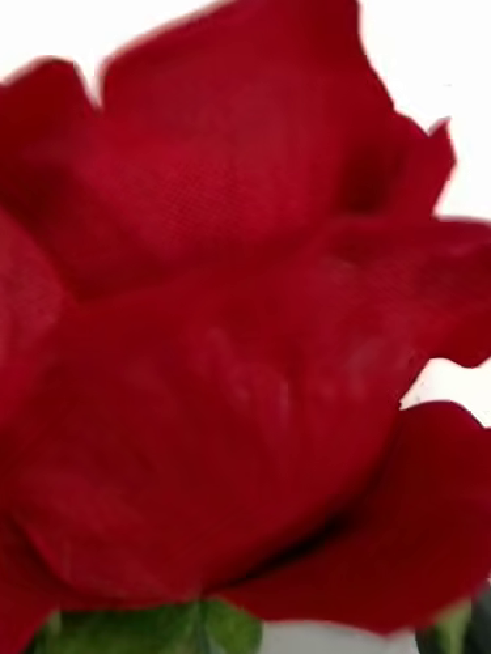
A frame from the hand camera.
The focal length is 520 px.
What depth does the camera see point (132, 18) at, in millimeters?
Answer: Depth: 95 millimeters.
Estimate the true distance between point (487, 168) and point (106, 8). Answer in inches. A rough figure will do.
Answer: That's roughly 3 inches.
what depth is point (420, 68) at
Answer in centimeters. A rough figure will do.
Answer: Somewhere near 10 centimeters.
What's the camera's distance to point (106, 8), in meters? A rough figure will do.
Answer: I'd say 0.09 meters.
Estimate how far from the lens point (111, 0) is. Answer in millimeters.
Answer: Around 94 millimeters.
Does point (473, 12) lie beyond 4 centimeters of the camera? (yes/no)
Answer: yes
